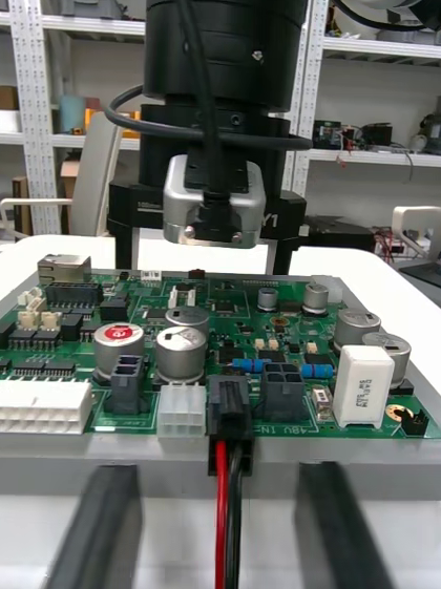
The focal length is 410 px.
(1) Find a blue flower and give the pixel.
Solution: I can't answer that: there isn't a blue flower in the photo.
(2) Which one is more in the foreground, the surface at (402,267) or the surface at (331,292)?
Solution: The closer one is the surface at (331,292).
